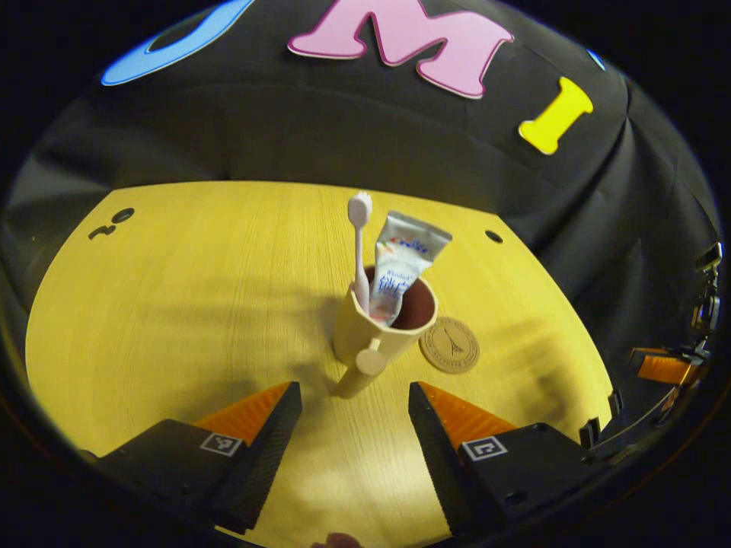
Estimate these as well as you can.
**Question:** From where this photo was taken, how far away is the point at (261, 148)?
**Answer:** Looks like 0.375 m.

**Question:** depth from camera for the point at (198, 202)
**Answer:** That's 0.364 m.

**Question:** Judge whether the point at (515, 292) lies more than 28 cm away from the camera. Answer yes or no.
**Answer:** Yes.

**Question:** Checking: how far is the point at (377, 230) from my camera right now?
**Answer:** 0.432 m or so.

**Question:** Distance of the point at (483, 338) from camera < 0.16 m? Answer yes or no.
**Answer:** No.

